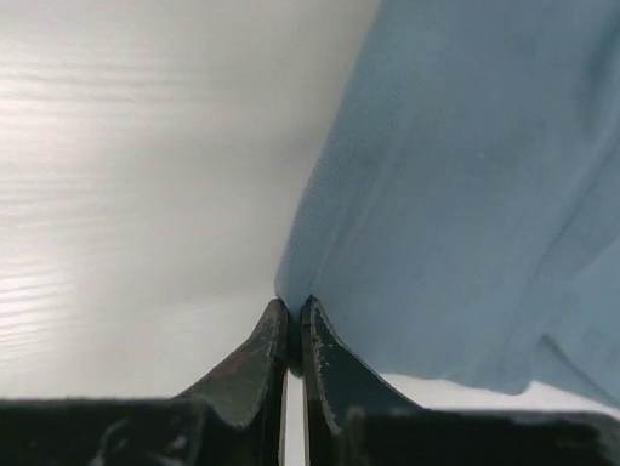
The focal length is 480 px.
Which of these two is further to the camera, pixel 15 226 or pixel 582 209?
pixel 582 209

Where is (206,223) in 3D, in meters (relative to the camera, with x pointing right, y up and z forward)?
(-0.045, 0.004, 0.207)

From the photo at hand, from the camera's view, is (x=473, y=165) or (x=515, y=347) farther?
(x=515, y=347)

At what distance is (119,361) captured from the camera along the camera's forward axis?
20.4 centimetres

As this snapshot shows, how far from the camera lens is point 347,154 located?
0.218 metres

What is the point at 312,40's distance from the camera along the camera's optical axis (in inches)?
8.20

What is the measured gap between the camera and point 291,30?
20.5 centimetres

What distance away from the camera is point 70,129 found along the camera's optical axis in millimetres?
184

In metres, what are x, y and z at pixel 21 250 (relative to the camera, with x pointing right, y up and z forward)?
(-0.113, -0.007, 0.185)

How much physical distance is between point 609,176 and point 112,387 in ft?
0.937

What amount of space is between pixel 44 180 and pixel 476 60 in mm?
197

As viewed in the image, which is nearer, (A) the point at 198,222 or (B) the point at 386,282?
(A) the point at 198,222

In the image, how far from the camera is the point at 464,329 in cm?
25.9

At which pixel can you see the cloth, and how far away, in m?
(504,159), 0.245 m

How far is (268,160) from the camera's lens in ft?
0.691

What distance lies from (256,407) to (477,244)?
0.204m

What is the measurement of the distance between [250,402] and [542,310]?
9.97 inches

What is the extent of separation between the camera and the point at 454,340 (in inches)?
10.18
